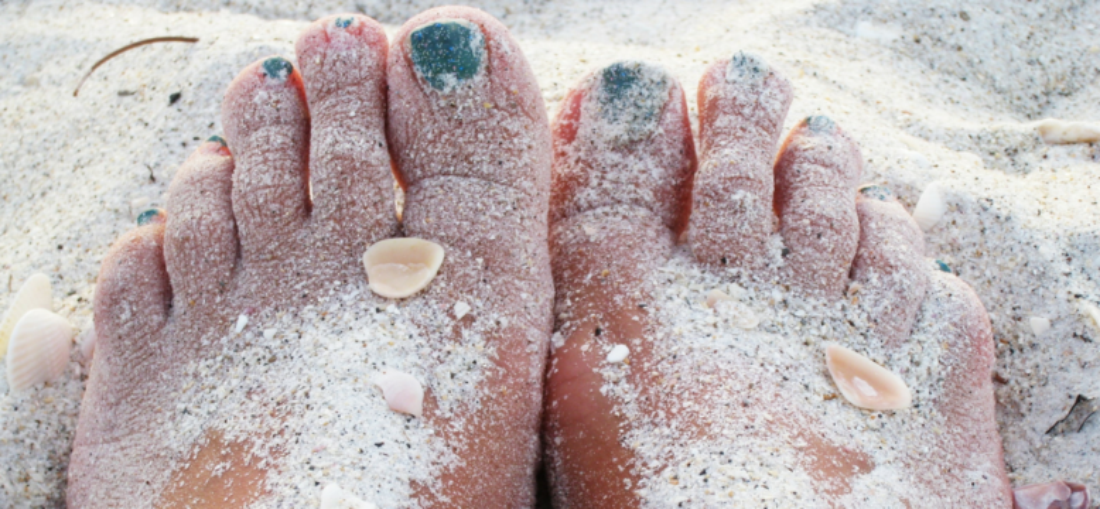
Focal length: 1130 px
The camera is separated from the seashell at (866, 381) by 0.16 meters.
